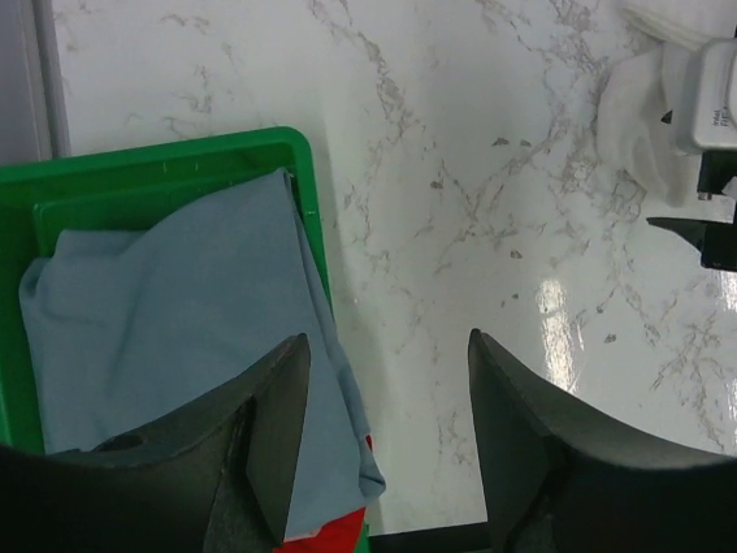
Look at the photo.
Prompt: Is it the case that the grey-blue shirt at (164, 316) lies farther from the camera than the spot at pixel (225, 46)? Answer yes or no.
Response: no

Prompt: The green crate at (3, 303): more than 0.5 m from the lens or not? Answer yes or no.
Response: no

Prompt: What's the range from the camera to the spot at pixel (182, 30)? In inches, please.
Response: 16.3 in

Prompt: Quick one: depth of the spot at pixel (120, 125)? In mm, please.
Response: 418 mm

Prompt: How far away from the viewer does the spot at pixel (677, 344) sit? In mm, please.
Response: 406 mm

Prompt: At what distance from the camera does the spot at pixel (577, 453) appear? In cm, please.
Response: 6.4 cm

